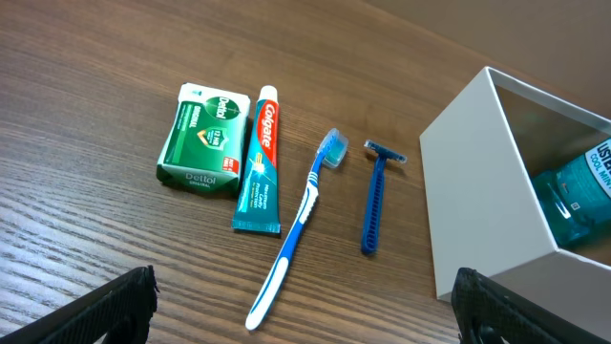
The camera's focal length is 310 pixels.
left/right shift for the green box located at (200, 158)	left by 7 centimeters
the teal bottle left or right of hand	right
approach-axis distance from the gripper tips to the teal bottle	20 centimeters
TCP approach distance the green box	13 centimeters
